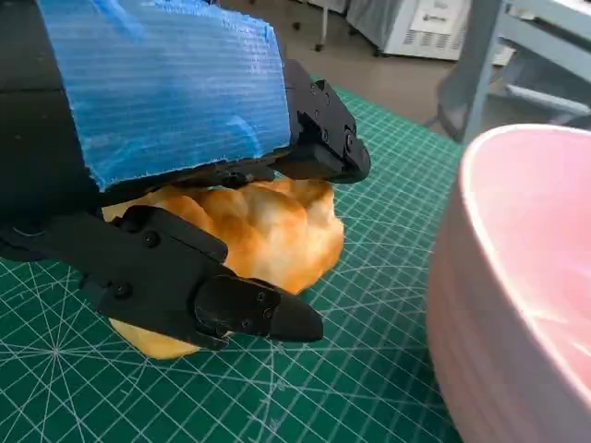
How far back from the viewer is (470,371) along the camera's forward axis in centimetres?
9.8

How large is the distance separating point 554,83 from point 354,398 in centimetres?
134.3

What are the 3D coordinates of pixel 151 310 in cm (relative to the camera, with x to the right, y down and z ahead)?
(-3.2, 1.9, 8.0)

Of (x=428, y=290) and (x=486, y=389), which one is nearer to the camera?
(x=486, y=389)

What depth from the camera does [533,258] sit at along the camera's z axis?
0.602ft

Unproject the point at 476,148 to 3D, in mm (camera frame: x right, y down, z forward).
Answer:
(65, -27, 129)

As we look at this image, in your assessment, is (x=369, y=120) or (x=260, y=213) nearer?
(x=260, y=213)

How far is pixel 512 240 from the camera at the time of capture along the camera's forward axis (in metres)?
0.177

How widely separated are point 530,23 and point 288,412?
146.1cm

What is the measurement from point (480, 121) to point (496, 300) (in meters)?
1.072

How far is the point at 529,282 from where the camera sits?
18.5cm

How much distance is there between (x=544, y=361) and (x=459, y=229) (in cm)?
4.1

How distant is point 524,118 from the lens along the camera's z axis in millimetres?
1001

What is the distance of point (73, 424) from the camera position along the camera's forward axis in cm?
12.7

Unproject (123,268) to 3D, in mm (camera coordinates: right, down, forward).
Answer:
(-36, 9, 76)

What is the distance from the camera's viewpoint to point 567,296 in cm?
18.8

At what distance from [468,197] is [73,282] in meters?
0.168

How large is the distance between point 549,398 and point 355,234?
158 mm

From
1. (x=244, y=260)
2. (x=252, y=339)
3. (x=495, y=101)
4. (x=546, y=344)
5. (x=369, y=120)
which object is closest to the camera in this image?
(x=546, y=344)

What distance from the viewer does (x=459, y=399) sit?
10.7cm

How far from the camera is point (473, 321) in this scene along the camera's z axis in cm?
9.5

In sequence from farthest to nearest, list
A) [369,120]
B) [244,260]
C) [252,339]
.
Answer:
[369,120] → [252,339] → [244,260]

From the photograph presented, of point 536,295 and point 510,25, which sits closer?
point 536,295
